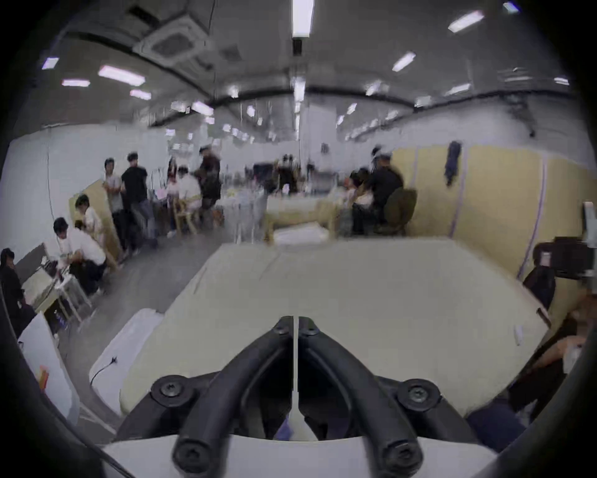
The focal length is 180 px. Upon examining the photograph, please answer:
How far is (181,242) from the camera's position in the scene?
2591 mm

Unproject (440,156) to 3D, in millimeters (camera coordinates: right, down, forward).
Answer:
(1777, -1044, 1586)

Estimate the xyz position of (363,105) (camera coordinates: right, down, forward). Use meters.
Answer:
(2.492, -5.201, 5.273)

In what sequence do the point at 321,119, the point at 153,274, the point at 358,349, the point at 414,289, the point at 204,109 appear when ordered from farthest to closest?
the point at 321,119
the point at 204,109
the point at 153,274
the point at 414,289
the point at 358,349

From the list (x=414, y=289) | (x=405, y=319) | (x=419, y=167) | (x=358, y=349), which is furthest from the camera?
(x=419, y=167)

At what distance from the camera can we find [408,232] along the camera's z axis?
244.8cm

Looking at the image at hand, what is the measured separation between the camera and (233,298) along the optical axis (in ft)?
2.344

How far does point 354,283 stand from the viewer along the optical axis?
796mm

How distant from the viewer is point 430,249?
106.3cm

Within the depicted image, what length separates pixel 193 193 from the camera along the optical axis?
9.081 feet

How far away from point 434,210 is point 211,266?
8.152 feet

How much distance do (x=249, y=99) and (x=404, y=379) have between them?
7.070 metres

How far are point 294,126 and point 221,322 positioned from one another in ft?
22.795

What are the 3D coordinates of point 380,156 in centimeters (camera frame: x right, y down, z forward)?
(92.7, -94.4, 172.9)

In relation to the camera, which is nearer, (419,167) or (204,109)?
(419,167)

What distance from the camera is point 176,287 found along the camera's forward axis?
1534mm

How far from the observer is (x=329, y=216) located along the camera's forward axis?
3.990ft

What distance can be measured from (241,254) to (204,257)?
132.2cm

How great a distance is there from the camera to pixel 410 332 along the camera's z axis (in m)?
0.500

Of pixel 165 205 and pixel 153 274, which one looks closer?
pixel 153 274

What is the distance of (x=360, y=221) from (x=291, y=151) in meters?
5.278

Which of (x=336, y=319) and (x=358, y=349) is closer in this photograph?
(x=358, y=349)

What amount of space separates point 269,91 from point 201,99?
2490 mm
